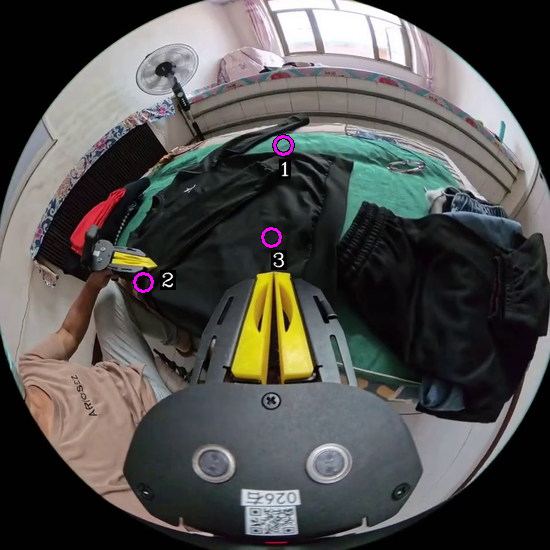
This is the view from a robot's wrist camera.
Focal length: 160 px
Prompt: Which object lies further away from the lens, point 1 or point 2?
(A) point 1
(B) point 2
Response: A

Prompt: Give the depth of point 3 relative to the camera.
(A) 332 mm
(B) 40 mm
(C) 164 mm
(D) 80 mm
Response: A

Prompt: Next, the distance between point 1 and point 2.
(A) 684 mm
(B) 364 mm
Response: A

